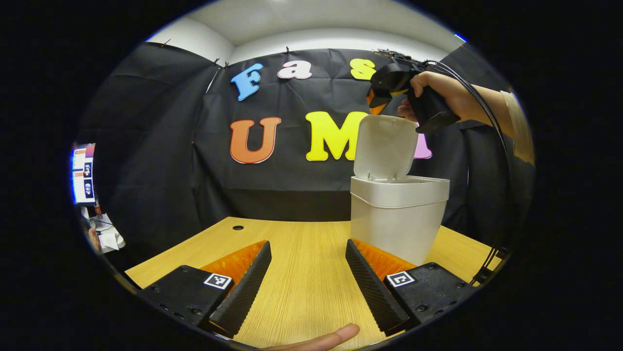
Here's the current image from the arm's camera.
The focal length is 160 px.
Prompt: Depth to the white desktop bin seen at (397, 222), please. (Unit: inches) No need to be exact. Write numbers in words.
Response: Nine inches.

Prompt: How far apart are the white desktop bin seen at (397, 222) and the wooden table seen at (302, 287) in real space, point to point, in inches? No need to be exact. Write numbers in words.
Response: Ten inches.

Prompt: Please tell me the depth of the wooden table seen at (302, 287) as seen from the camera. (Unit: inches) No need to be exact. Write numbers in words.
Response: Ten inches.

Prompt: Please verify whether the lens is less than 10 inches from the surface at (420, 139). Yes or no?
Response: No.

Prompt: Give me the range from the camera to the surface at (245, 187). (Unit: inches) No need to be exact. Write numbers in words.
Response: Twenty-nine inches.

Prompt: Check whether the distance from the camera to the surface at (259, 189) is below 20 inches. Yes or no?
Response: No.

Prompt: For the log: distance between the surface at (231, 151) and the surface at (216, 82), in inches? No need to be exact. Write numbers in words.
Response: Twenty-five inches.

